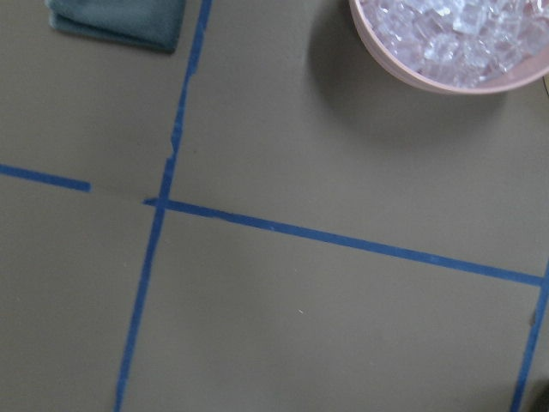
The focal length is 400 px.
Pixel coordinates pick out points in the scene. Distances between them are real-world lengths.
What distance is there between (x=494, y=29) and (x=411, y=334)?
295 mm

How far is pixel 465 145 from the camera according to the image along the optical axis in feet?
1.301

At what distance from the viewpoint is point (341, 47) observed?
39.0 centimetres

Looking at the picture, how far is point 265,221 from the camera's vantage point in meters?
0.395

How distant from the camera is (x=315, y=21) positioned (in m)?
0.388

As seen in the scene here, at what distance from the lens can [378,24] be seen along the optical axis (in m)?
0.340

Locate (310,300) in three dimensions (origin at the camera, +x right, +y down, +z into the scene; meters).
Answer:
(0.035, 0.097, 0.400)

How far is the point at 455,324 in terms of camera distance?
1.326 feet

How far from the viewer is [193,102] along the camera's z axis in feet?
1.275

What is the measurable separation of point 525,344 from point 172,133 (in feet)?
1.370

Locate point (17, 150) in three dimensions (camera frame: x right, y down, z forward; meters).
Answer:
(-0.253, -0.053, 0.388)

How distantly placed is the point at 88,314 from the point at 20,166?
0.161 metres

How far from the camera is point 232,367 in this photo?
401 mm

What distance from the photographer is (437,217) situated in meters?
0.399

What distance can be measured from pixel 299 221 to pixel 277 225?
23 mm

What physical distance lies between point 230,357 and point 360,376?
13.4 centimetres

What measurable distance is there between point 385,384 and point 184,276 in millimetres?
233

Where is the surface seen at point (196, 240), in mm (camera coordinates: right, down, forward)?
(-79, 36, 395)
